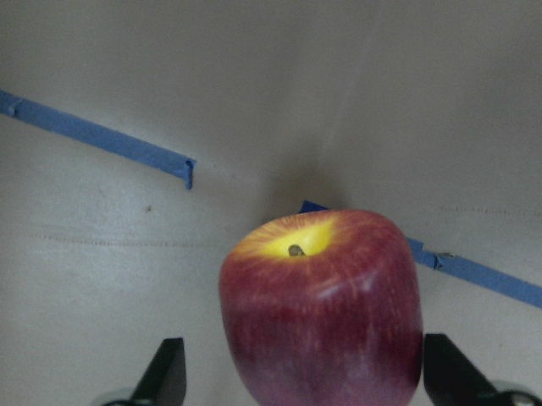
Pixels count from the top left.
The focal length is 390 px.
From the look of it, the dark red apple is 118 millimetres from the camera.
To point straight at the dark red apple, the robot's hand shifts in its camera picture up.
